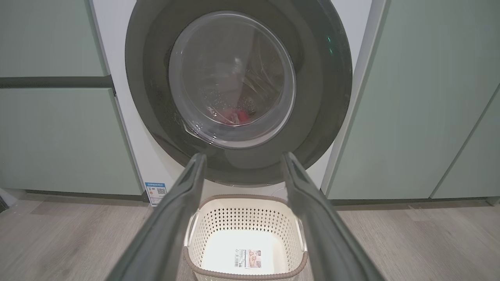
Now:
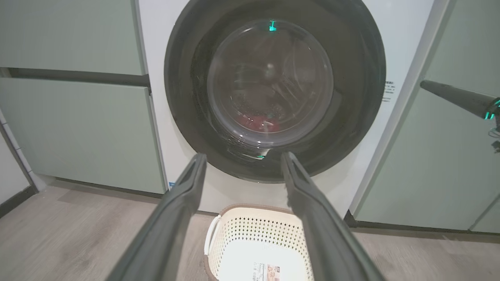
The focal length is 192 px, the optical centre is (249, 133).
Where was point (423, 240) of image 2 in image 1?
[391, 211]
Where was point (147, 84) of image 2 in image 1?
[110, 85]
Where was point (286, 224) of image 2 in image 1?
[263, 210]
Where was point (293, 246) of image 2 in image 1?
[272, 229]
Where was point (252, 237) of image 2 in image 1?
[233, 226]
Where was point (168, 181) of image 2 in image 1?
[144, 181]
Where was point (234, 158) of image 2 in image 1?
[207, 152]
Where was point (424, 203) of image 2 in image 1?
[387, 177]
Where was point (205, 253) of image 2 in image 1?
[185, 244]
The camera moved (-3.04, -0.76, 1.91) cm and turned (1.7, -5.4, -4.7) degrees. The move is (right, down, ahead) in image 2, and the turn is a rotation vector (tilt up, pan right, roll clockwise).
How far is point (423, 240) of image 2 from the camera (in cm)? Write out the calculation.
In image 1: (391, 211)
Lens distortion: too large to triangulate
Estimated depth ≈ 67.4 cm
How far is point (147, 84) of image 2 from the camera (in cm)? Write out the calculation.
In image 1: (110, 85)
Lens distortion: small
Without the rotation = (110, 85) rotated by (-1.7, 5.4, 4.7) degrees = (141, 84)
Disparity in x = 141 − 147 = -6 px, too small to triangulate
Estimated depth ≈ 49.5 cm
